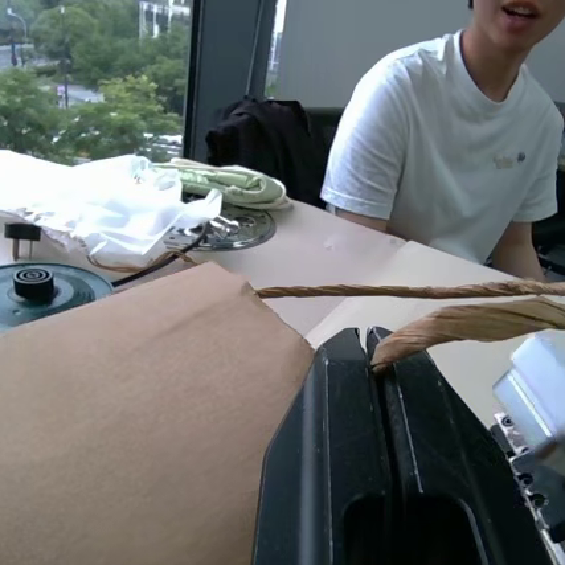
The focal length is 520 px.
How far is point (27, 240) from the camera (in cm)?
50.7
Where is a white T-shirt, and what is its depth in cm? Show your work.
Location: (454, 146)
Opposite edges: (352, 99), (554, 191)
Size in the image = √((554 - 352)² + (191 - 99)²) = 222 px
True size ≈ 39.6 cm
Distance = focal length × true size / size in the image = 520 × 39.6 / 222 = 92.8 cm
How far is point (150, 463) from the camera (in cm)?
9.4
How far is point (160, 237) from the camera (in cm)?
52.9
